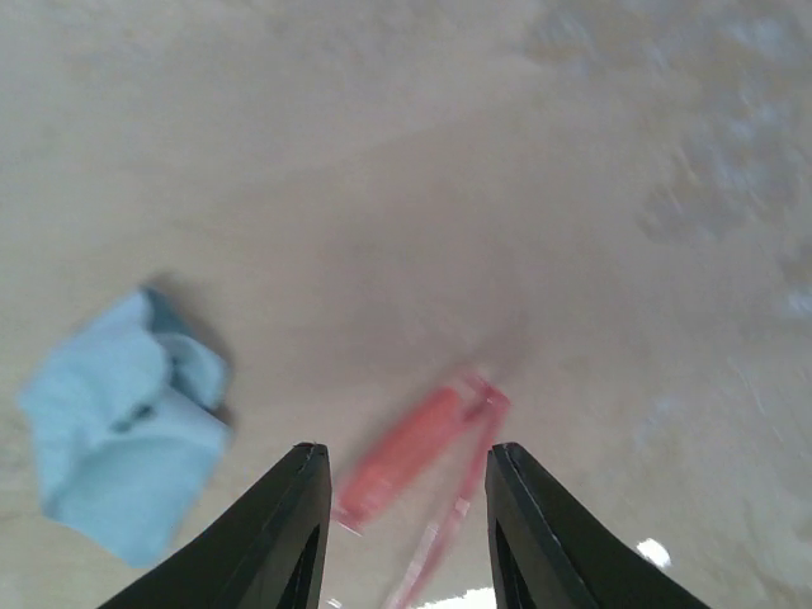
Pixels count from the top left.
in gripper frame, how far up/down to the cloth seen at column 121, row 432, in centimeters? The up/down offset of the cloth seen at column 121, row 432 from the tool axis, in the end effector's frame, is 4.9 centimeters down.
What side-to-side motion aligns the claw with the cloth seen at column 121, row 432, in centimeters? The TCP must translate sideways to align with the cloth seen at column 121, row 432, by 10.5 centimeters left.
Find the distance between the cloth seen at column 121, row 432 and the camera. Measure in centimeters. The distance between the camera and the cloth seen at column 121, row 432 comes out to 17.9 centimeters.
